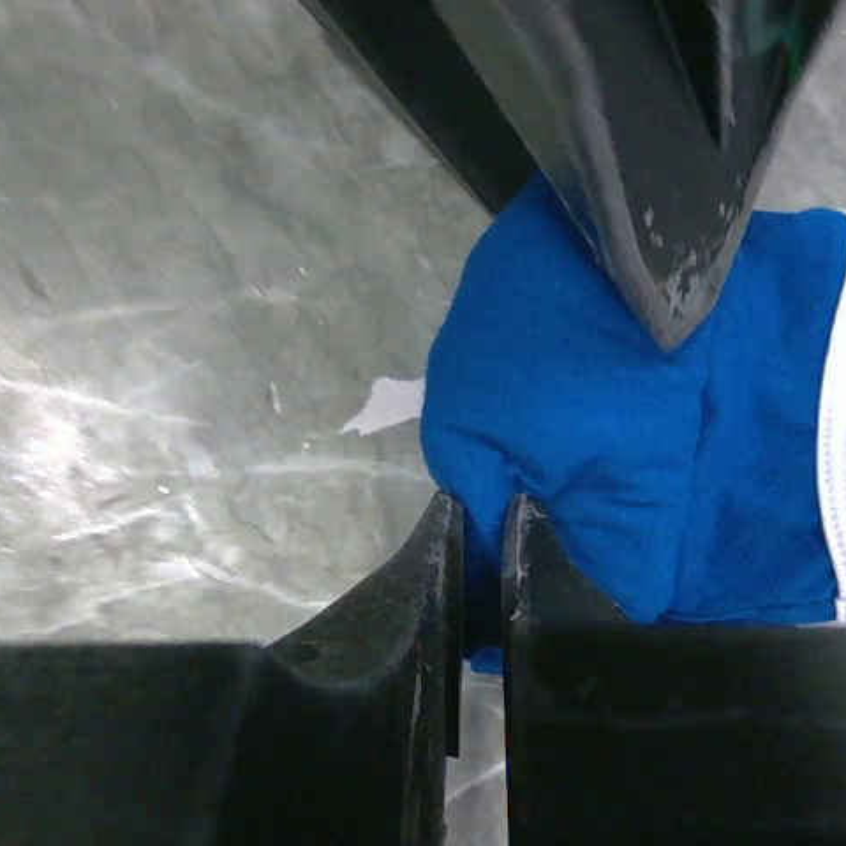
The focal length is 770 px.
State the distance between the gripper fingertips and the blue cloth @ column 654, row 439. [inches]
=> Around 1.3 inches
